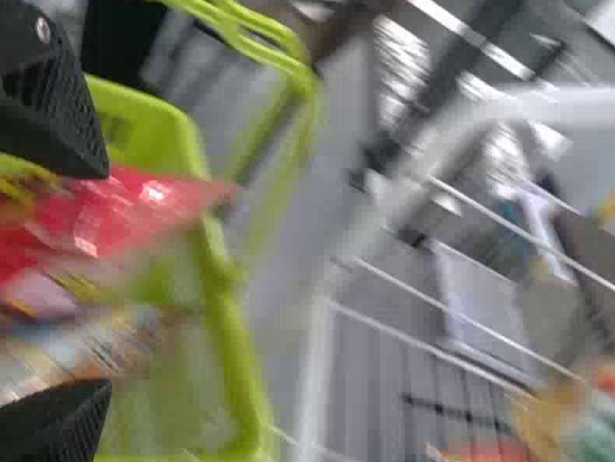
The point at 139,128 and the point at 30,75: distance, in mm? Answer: Estimated: 453 millimeters.
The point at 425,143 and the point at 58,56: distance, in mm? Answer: Estimated: 219 millimeters.
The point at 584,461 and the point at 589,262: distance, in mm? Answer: Estimated: 1018 millimeters.
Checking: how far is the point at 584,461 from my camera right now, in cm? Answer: About 34.4 centimeters.
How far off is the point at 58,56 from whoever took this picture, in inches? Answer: Close to 5.6 inches.
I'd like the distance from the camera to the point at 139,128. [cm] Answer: The depth is 57.6 centimeters.
